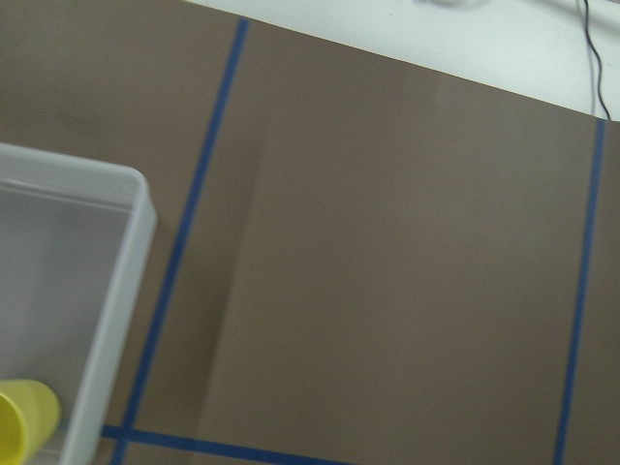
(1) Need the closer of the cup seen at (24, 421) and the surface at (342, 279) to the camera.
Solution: The cup seen at (24, 421)
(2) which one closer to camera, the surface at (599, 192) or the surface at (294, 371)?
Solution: The surface at (294, 371)
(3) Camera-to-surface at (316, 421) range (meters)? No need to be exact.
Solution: 0.40 m
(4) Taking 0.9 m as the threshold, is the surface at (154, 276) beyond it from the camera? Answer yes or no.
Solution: No
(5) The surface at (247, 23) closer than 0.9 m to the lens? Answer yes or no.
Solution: Yes
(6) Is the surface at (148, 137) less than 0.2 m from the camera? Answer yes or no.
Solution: No
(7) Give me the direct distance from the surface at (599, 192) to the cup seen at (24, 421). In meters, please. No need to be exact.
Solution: 0.55 m
